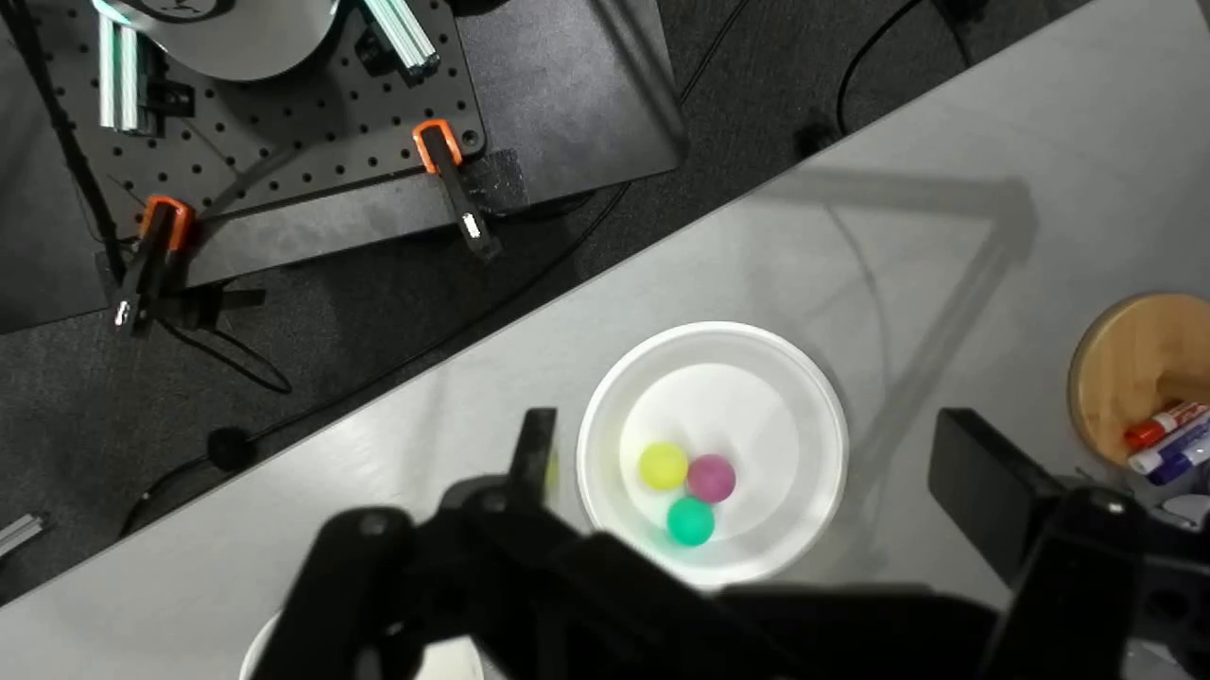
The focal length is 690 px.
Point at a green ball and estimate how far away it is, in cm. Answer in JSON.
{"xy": [691, 518], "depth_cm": 55.6}
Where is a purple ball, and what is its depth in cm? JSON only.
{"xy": [712, 473], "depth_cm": 55.7}
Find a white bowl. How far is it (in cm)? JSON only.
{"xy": [716, 388], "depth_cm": 58.0}
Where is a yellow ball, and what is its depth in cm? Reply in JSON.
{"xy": [662, 461], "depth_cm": 55.4}
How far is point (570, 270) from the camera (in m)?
1.342
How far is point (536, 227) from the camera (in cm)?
132.5
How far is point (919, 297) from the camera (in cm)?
59.3
